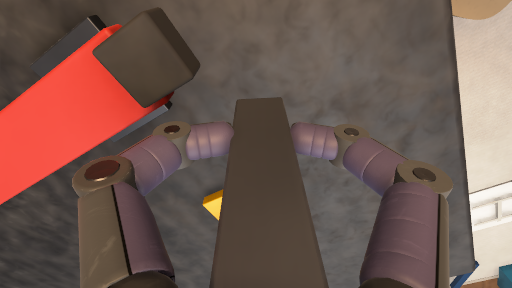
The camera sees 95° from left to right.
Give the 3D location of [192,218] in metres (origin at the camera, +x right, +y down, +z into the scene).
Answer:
(-0.118, 0.139, 0.442)

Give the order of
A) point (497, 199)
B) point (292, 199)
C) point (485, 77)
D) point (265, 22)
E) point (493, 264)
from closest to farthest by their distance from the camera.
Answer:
point (292, 199), point (265, 22), point (485, 77), point (497, 199), point (493, 264)

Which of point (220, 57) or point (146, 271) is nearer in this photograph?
point (146, 271)

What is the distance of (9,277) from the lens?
0.570 metres

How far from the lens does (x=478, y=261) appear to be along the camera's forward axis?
76.86 inches

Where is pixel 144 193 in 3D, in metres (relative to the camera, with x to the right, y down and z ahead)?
(-0.044, 0.020, 0.094)

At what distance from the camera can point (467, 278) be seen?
204.2cm

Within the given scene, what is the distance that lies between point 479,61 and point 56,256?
63.45 inches

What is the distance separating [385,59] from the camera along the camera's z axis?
0.905 feet

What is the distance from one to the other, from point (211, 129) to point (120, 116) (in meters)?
0.047

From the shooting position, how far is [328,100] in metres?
0.305

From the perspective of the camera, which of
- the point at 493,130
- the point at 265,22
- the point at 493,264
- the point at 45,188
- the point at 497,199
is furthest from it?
the point at 493,264

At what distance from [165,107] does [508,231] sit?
250.6 cm

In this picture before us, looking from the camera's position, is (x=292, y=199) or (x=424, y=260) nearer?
(x=424, y=260)

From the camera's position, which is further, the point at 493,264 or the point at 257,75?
the point at 493,264

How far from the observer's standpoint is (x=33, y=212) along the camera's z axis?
1.420 ft

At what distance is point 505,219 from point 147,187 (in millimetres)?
2381

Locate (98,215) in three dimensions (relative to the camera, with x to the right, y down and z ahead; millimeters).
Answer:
(-45, 20, 68)

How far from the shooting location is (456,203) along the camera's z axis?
41.7cm

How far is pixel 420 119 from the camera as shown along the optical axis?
1.054ft

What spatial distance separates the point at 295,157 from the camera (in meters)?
0.099

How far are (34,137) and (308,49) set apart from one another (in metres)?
0.251

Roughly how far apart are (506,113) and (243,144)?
64.72 inches
